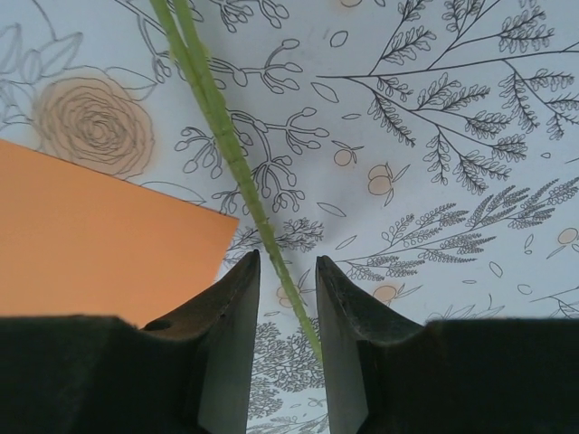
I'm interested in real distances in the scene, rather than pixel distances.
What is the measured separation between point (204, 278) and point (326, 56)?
10.5 cm

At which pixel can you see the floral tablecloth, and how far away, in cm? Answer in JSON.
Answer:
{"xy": [452, 136], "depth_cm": 13.7}

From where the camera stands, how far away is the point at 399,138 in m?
0.135

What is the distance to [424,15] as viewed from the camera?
4.51 inches

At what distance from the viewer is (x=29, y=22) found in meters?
0.106

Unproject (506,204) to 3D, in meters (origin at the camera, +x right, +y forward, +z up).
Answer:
(0.094, 0.155, 0.005)

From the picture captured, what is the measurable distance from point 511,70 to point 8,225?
0.198 metres

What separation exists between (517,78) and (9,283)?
22.0 centimetres

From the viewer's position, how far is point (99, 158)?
12.9cm

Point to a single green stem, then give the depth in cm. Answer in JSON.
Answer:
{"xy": [222, 136], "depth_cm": 12.9}

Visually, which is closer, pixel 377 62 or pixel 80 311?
pixel 377 62

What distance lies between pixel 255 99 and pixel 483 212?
10.9 cm

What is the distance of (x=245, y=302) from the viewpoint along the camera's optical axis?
0.101 m

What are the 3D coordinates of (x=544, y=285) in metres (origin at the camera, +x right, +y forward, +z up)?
(0.131, 0.182, -0.036)

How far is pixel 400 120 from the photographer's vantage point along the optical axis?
0.432ft

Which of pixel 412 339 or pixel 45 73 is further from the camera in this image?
pixel 45 73

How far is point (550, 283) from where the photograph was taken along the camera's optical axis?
18.2 centimetres

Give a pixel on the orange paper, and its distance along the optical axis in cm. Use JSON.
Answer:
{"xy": [81, 253], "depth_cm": 14.8}

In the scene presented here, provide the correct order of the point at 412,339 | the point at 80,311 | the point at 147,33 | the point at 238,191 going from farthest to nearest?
the point at 80,311
the point at 238,191
the point at 147,33
the point at 412,339

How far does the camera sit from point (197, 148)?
131 millimetres
